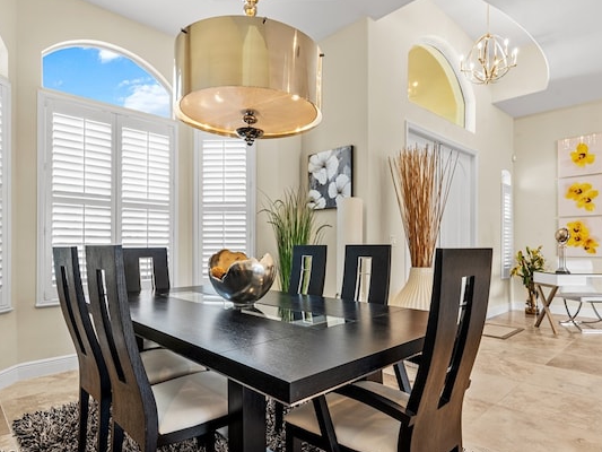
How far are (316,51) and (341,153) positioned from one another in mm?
2106

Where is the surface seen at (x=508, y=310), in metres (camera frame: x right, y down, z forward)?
(3.31, 1.34, 6.16)

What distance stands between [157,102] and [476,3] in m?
3.78

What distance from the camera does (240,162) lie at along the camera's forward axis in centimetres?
408

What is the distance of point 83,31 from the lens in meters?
3.36

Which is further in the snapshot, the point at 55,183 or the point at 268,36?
the point at 55,183

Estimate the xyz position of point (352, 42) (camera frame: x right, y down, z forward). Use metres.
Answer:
(0.50, -1.78, 3.76)

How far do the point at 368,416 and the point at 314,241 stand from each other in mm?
2691

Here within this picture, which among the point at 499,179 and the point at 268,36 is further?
the point at 499,179

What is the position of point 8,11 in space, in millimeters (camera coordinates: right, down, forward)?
(-2215, -1620, 2933)

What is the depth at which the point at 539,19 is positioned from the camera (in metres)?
3.69

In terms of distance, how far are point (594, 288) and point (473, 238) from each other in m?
1.87

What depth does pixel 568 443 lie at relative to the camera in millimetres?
2072

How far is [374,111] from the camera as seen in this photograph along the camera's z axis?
3.70 meters

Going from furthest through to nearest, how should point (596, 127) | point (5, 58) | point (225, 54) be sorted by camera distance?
point (596, 127), point (5, 58), point (225, 54)

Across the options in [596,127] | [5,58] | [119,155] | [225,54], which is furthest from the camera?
[596,127]

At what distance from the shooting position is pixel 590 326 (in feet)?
16.4

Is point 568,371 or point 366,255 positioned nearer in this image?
point 366,255

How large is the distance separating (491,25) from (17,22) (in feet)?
16.9

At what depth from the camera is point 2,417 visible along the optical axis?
93.0 inches

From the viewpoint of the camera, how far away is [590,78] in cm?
487

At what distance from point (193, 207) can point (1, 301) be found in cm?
175

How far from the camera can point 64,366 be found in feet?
10.6
